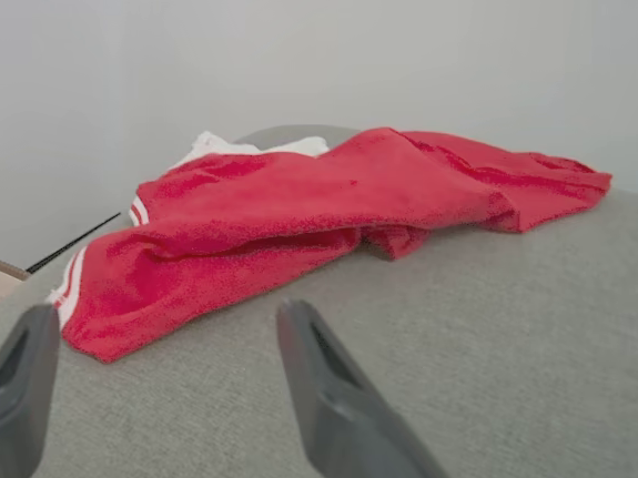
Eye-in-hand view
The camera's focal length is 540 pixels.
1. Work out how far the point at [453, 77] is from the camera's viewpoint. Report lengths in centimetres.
Roughly 72.1 cm.
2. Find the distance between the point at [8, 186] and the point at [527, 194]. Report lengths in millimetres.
Approximately 661 mm.
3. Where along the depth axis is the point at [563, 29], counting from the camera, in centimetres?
Close to 66.7 cm.
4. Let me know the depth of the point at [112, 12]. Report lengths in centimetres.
83.6 cm, roughly.
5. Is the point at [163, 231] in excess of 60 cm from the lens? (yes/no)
No.
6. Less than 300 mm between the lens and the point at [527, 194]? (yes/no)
No.
